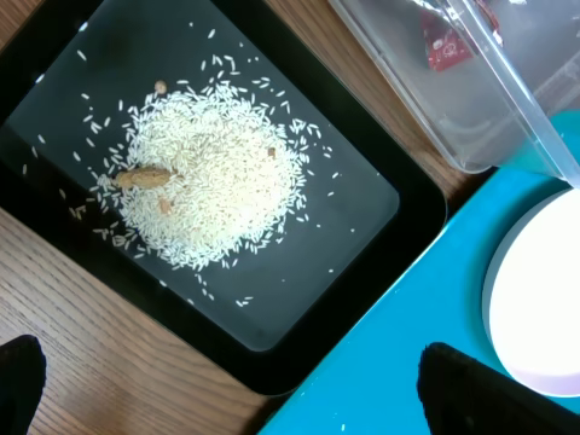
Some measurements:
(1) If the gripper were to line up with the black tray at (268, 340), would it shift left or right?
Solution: Right
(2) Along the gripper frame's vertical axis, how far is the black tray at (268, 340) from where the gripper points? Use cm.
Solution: 14.7 cm down
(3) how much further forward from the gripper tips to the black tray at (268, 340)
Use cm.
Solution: Approximately 16.2 cm
